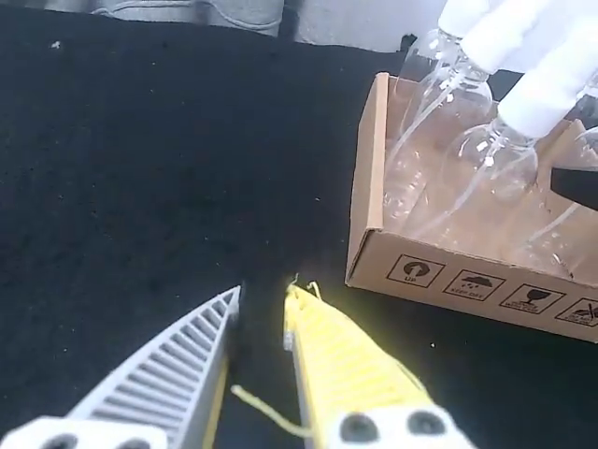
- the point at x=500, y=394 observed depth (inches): 8
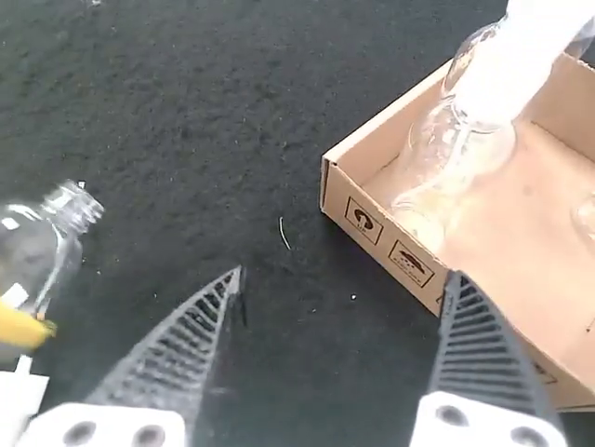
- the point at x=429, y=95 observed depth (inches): 9
